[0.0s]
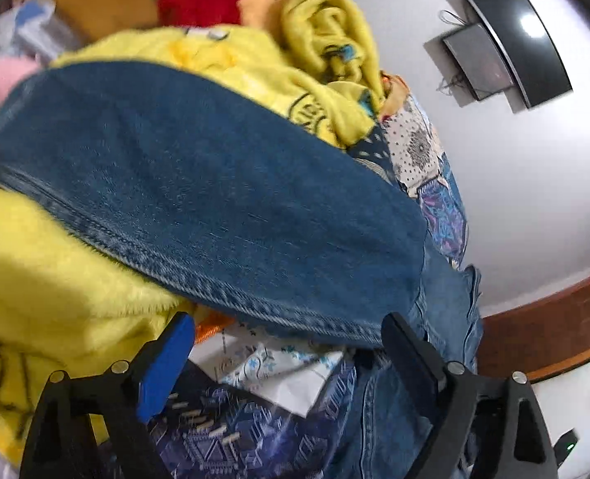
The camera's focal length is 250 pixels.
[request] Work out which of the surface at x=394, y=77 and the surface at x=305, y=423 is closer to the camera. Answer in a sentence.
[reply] For the surface at x=394, y=77 versus the surface at x=305, y=423, closer to the camera is the surface at x=305, y=423.
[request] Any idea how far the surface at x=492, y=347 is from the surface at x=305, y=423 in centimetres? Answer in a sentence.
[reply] The estimated distance from the surface at x=305, y=423 to the surface at x=492, y=347 is 238.8 centimeters.
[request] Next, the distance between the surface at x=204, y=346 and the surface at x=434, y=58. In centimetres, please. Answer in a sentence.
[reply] The surface at x=204, y=346 and the surface at x=434, y=58 sit about 150.7 centimeters from each other.
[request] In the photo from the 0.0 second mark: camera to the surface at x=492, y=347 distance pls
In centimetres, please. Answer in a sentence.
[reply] The surface at x=492, y=347 lies at roughly 154.2 centimeters from the camera.
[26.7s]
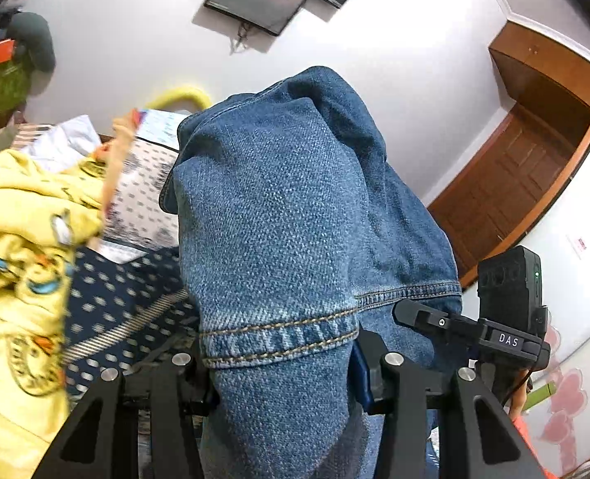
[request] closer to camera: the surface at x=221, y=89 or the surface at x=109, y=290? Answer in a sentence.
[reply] Of the surface at x=221, y=89 and the surface at x=109, y=290, the lower depth value goes to the surface at x=109, y=290.
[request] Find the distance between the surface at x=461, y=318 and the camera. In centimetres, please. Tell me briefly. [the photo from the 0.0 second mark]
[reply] The surface at x=461, y=318 sits 31.0 centimeters from the camera.
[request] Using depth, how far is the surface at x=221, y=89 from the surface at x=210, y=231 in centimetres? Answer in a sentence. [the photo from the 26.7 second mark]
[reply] A string stretched from the surface at x=221, y=89 to the surface at x=210, y=231 would measure 128.8 centimeters.
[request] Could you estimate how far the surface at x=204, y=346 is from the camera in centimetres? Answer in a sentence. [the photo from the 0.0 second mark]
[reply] The picture puts the surface at x=204, y=346 at a depth of 12.3 centimeters.
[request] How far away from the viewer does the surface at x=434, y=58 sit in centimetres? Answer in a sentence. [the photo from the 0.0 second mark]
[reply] The distance between the lens and the surface at x=434, y=58 is 91.1 centimeters.
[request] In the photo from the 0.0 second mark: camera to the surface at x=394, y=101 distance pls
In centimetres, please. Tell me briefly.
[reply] The surface at x=394, y=101 is at a depth of 38.8 centimeters.
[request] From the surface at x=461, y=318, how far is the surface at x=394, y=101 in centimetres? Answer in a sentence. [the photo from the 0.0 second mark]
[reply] The estimated distance from the surface at x=394, y=101 to the surface at x=461, y=318 is 38.7 centimeters.
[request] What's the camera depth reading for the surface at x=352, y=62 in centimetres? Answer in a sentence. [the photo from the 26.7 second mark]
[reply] The distance from the camera to the surface at x=352, y=62 is 111.6 centimeters.
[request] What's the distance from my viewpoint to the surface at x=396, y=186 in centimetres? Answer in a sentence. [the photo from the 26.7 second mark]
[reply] The z-distance from the camera to the surface at x=396, y=186 is 18.3 centimeters.
